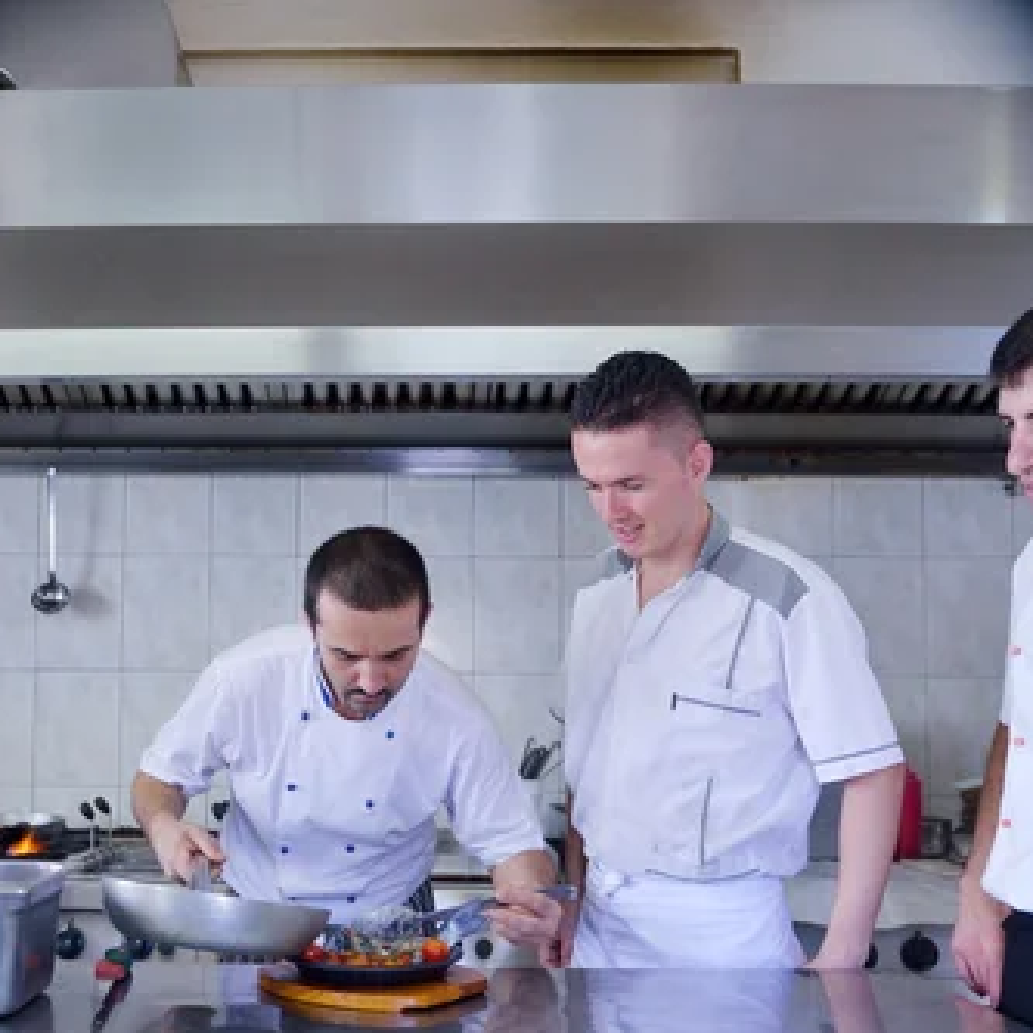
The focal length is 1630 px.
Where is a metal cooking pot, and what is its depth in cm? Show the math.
Position in the image: (209, 919)
Endpoints: (103, 901), (317, 932)
Apparent span = sqrt((317 - 103)**2 + (932 - 901)**2) = 216 px
True span ~ 24.3 cm
Depth = focal length * true span / apparent span = 1630 * 24.3 / 216 = 183.4 cm
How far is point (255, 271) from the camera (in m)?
2.921
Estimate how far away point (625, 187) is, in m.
2.816
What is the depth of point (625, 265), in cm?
287.2
